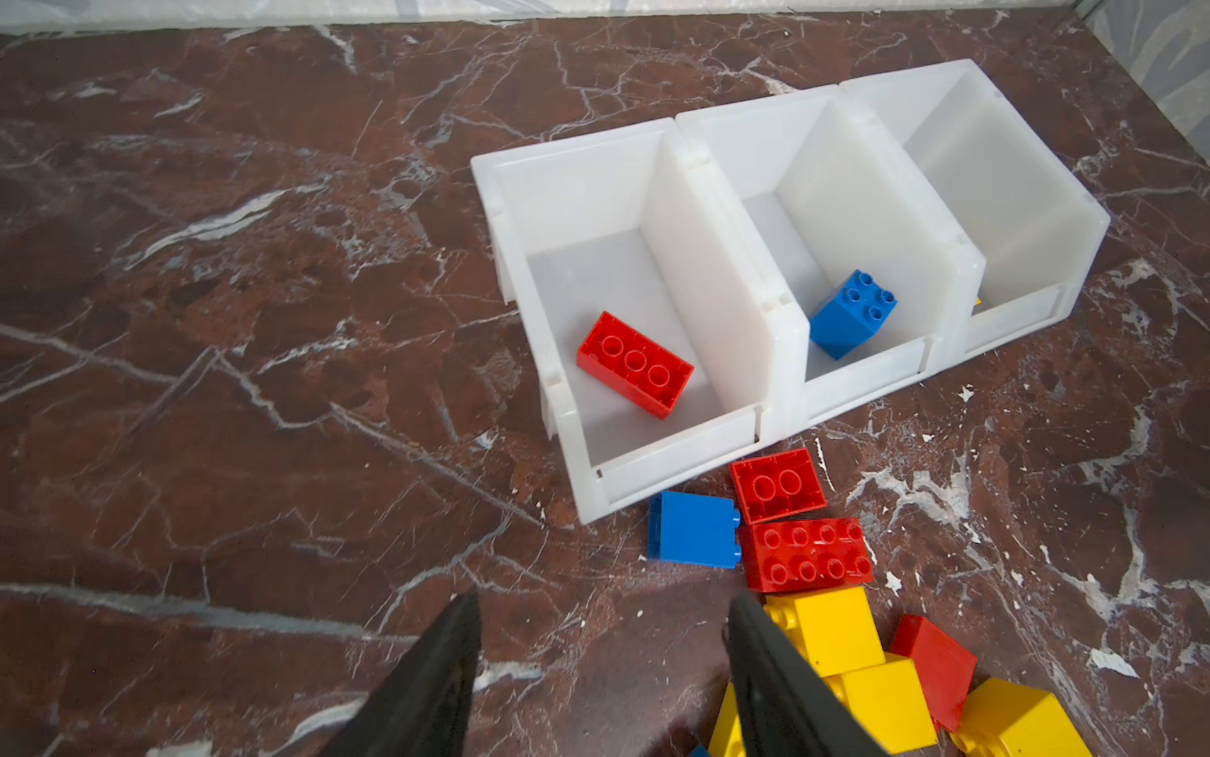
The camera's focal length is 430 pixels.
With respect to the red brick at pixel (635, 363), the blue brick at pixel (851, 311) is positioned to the right in the frame.
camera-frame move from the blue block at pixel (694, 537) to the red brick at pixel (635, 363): 2.6 cm left, 8.3 cm up and 4.4 cm forward
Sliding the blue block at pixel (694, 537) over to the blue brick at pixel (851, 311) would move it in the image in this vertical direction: up.
